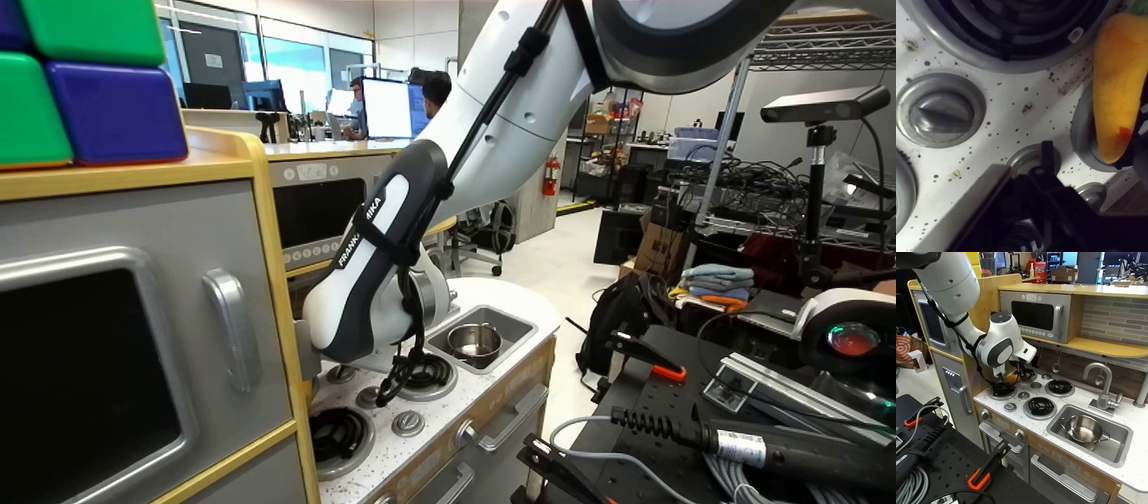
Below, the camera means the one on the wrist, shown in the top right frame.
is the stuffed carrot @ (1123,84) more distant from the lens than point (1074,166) No
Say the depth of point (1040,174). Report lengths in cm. Approximately 11.5 centimeters.
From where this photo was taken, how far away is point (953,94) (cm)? Approximately 16.3 centimeters.
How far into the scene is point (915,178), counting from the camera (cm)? I'd say 20.1 centimeters.
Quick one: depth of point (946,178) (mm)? The camera is 208 millimeters from point (946,178).
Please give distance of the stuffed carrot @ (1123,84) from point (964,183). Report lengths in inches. approx 5.7 inches
